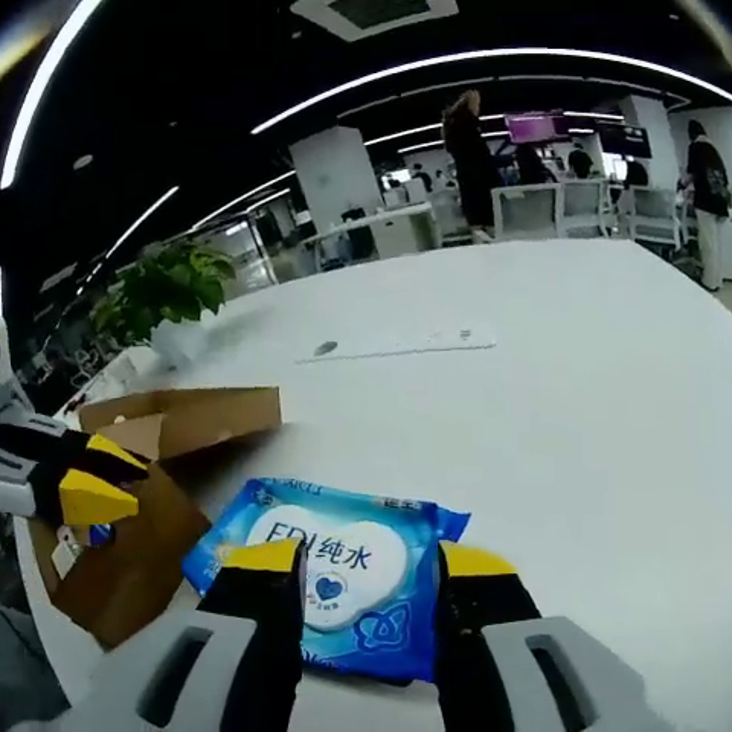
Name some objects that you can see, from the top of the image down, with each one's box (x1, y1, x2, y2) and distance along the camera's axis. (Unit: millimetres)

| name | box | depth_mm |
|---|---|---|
| white office chair | [558, 180, 610, 238] | 1745 |
| white office chair | [493, 183, 563, 239] | 1508 |
| white office chair | [430, 188, 470, 244] | 2615 |
| white desk | [300, 201, 441, 259] | 2717 |
| green potted plant | [92, 241, 235, 360] | 588 |

